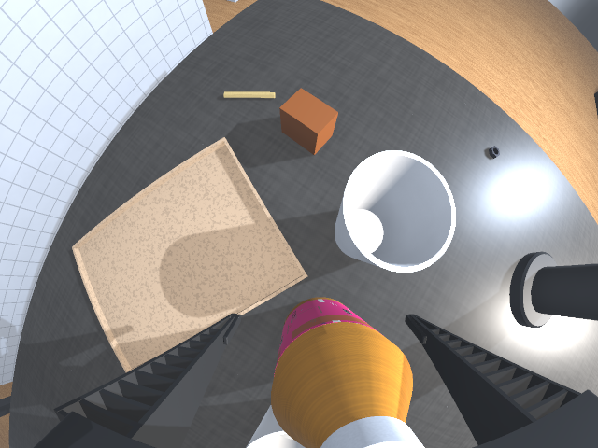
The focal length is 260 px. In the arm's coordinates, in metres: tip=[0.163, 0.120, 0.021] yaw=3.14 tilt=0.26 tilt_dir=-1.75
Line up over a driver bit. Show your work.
Driver bit: at (249, 94)
Going straight down, the gripper lands at: (314, 303)
Error right in the image ≈ -0.068 m
Error up in the image ≈ 0.200 m
Image right, in the arm's axes = (cos(yaw), sin(yaw)) = (cos(3.14), sin(3.14)) = (-1.000, 0.002)
Image up, in the arm's axes = (-sin(yaw), cos(yaw)) = (-0.002, -1.000)
Move = error right * image right + error up * image up = -0.068 * (-1.000, 0.002) + 0.200 * (-0.002, -1.000) = (0.068, -0.200) m
Goal = tip + move = (0.163, 0.120) + (0.068, -0.200) = (0.231, -0.080) m
Distance to move = sqrt(0.068^2 + (-0.200)^2) = 0.211 m
Lined up before the move (within 0.02 m)? 0.211 >= 0.02, so no
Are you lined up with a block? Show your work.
Block: at (307, 120)
Going straight down, the gripper lands at: (314, 303)
Error right in the image ≈ -0.009 m
Error up in the image ≈ 0.145 m
Image right, in the arm's axes = (cos(yaw), sin(yaw)) = (cos(3.14), sin(3.14)) = (-1.000, 0.002)
Image up, in the arm's axes = (-sin(yaw), cos(yaw)) = (-0.002, -1.000)
Move = error right * image right + error up * image up = -0.009 * (-1.000, 0.002) + 0.145 * (-0.002, -1.000) = (0.009, -0.145) m
Goal = tip + move = (0.163, 0.120) + (0.009, -0.145) = (0.172, -0.025) m
Distance to move = sqrt(0.009^2 + (-0.145)^2) = 0.145 m
Lined up (within 0.02 m)? 0.145 >= 0.02, so no
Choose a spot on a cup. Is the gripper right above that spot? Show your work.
Cup: at (395, 213)
Going straight down, the gripper lands at: (314, 303)
Error right in the image ≈ 0.062 m
Error up in the image ≈ 0.071 m
Image right, in the arm's axes = (cos(yaw), sin(yaw)) = (cos(3.14), sin(3.14)) = (-1.000, 0.002)
Image up, in the arm's axes = (-sin(yaw), cos(yaw)) = (-0.002, -1.000)
Move = error right * image right + error up * image up = 0.062 * (-1.000, 0.002) + 0.071 * (-0.002, -1.000) = (-0.062, -0.071) m
Goal = tip + move = (0.163, 0.120) + (-0.062, -0.071) = (0.101, 0.049) m
Distance to move = sqrt((-0.062)^2 + (-0.071)^2) = 0.094 m
Lined up (within 0.02 m)? 0.094 >= 0.02, so no
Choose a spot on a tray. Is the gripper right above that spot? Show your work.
Tray: at (183, 257)
Going straight down, the gripper lands at: (314, 303)
Error right in the image ≈ -0.118 m
Error up in the image ≈ 0.034 m
Image right, in the arm's axes = (cos(yaw), sin(yaw)) = (cos(3.14), sin(3.14)) = (-1.000, 0.002)
Image up, in the arm's axes = (-sin(yaw), cos(yaw)) = (-0.002, -1.000)
Move = error right * image right + error up * image up = -0.118 * (-1.000, 0.002) + 0.034 * (-0.002, -1.000) = (0.118, -0.034) m
Goal = tip + move = (0.163, 0.120) + (0.118, -0.034) = (0.281, 0.086) m
Distance to move = sqrt(0.118^2 + (-0.034)^2) = 0.123 m
Lined up (within 0.02 m)? 0.123 >= 0.02, so no
